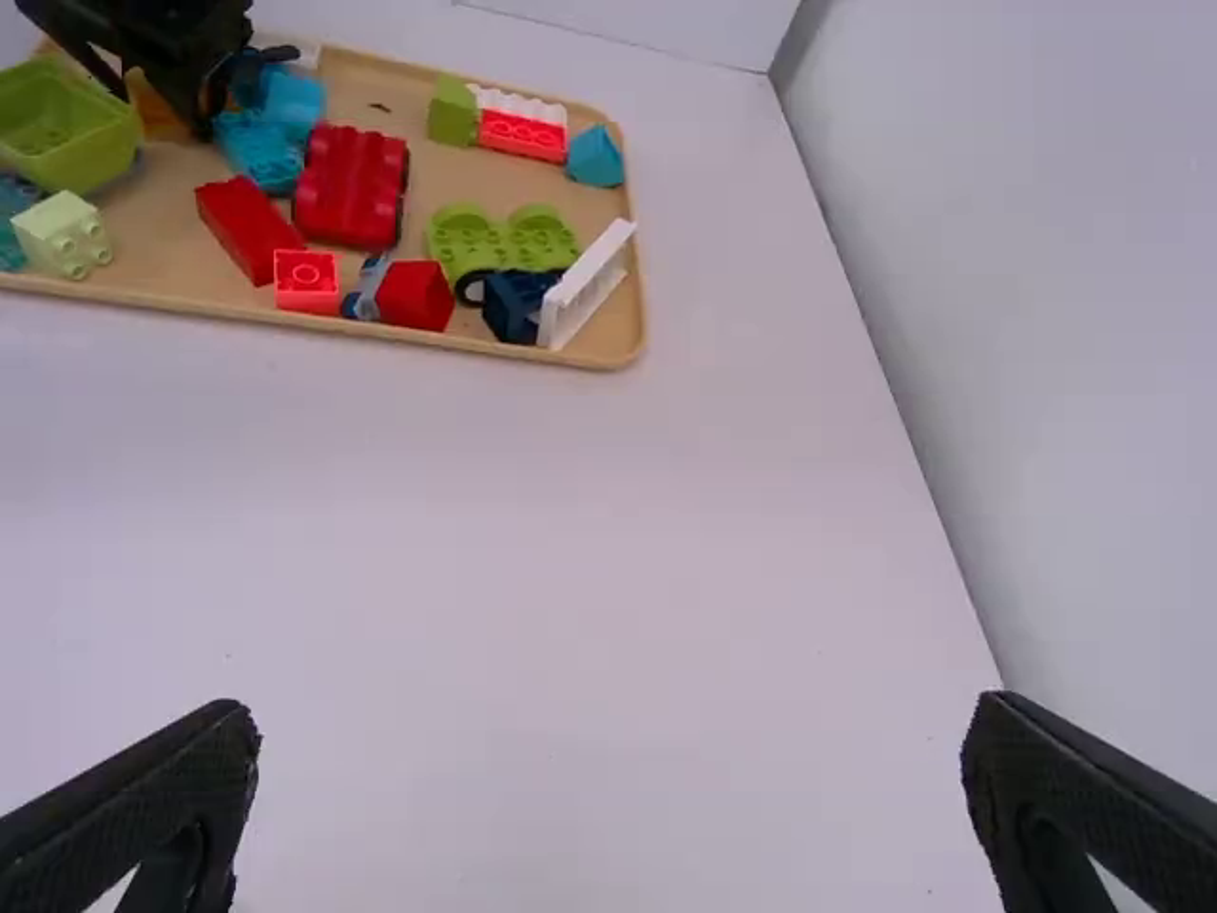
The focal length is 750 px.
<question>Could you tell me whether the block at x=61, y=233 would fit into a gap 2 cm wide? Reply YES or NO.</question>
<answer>NO.</answer>
